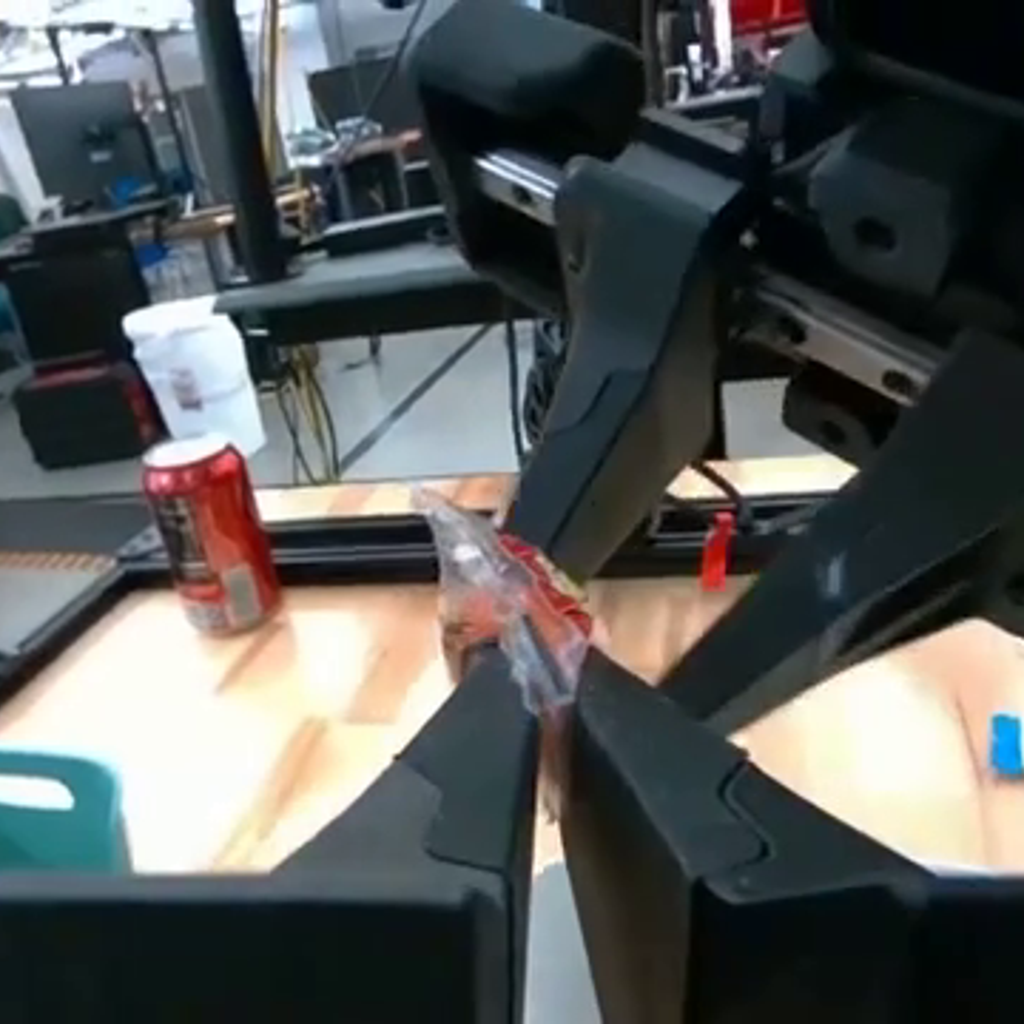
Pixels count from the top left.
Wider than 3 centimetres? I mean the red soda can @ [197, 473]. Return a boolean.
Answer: true
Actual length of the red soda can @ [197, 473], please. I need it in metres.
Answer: My estimate is 0.128 metres.
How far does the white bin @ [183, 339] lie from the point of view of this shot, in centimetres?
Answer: 366.7 centimetres.
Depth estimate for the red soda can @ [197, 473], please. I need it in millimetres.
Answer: About 568 millimetres.
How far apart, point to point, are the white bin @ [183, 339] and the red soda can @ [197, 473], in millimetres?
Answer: Just about 3311 millimetres.
